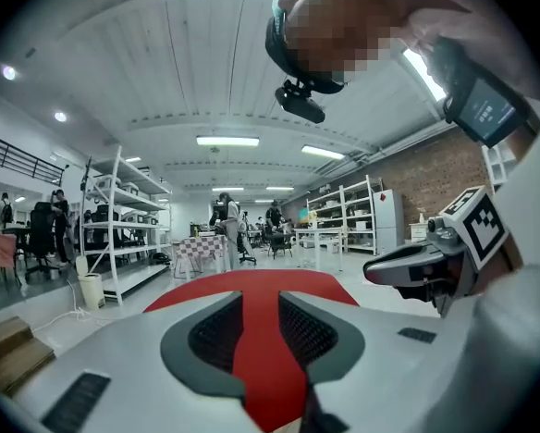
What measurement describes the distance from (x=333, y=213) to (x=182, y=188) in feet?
18.80

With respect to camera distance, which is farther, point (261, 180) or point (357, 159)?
point (261, 180)

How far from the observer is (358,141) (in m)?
3.11

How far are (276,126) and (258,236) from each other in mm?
4740

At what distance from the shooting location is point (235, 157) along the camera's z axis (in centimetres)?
386.9

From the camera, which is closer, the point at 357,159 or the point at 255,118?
the point at 255,118

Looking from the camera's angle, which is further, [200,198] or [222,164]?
[200,198]

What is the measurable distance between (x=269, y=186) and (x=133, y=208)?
4487 millimetres

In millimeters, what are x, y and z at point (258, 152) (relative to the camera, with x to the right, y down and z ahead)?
(-306, -1781, 3676)

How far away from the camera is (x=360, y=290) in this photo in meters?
1.59

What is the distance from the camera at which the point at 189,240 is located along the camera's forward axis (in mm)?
1969

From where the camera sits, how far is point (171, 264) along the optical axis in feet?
9.73

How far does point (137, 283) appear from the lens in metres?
1.45

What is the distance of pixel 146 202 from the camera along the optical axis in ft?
6.50

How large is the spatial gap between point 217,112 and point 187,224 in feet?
14.20

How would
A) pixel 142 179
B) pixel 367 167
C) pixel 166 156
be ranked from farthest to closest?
pixel 367 167
pixel 166 156
pixel 142 179

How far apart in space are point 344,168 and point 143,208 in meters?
5.65

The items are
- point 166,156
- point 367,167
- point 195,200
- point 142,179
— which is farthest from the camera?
point 195,200

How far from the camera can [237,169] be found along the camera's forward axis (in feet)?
13.85

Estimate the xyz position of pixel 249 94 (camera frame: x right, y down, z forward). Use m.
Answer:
(-0.306, -1.953, 1.832)

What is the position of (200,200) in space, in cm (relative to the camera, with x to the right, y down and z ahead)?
(-276.6, -66.7, 516.6)

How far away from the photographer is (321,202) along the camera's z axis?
5221mm

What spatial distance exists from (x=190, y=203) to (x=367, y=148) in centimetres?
624.1
